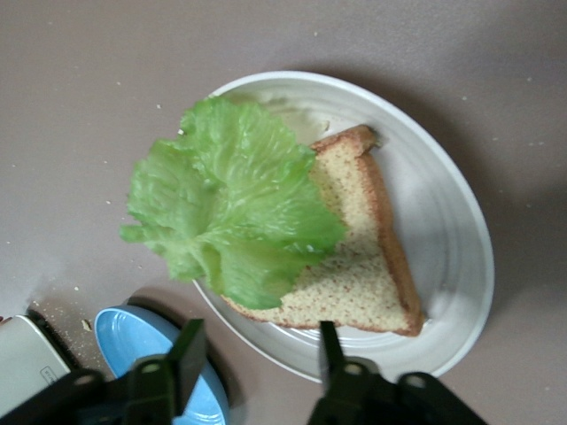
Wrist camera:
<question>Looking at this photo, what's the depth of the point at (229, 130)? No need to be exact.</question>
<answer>168 millimetres</answer>
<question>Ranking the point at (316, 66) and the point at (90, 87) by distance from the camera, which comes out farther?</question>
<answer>the point at (90, 87)</answer>
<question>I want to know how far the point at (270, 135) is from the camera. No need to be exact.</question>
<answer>166 millimetres</answer>
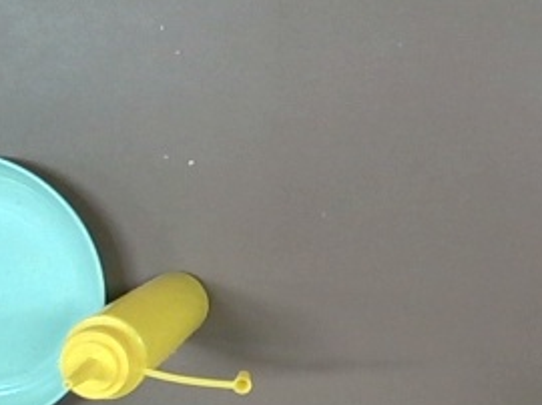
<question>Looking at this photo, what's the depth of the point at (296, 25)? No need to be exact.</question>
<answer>541 millimetres</answer>
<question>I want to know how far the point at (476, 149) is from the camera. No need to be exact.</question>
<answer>527 millimetres</answer>
